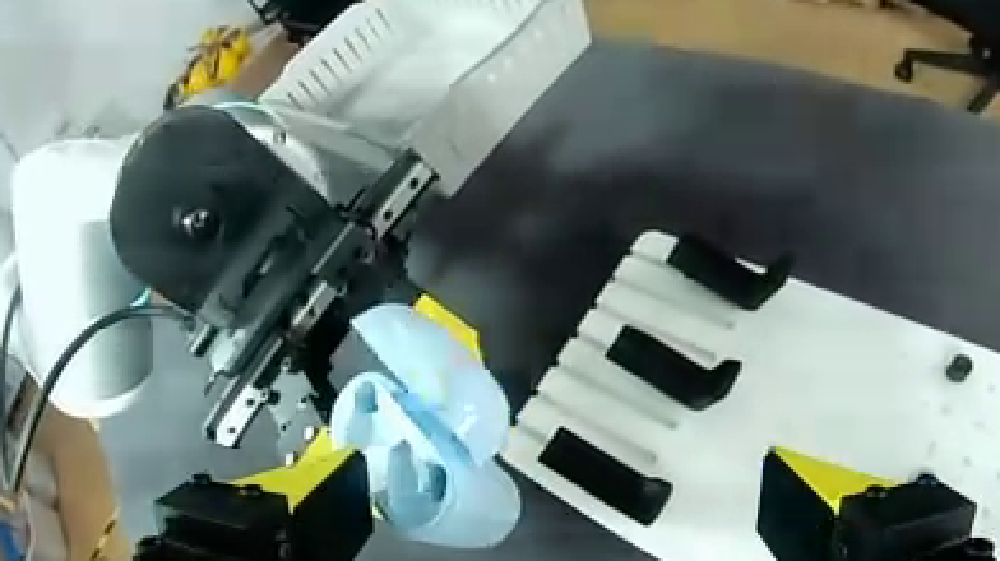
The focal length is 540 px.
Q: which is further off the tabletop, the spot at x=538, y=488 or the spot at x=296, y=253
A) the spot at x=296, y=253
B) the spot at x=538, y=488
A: A) the spot at x=296, y=253
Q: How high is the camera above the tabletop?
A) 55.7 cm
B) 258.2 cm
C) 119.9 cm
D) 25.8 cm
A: D) 25.8 cm
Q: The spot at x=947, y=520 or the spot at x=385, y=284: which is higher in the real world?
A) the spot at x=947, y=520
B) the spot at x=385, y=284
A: A) the spot at x=947, y=520
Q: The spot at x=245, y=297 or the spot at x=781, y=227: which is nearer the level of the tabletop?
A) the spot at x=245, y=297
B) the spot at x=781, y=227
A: B) the spot at x=781, y=227
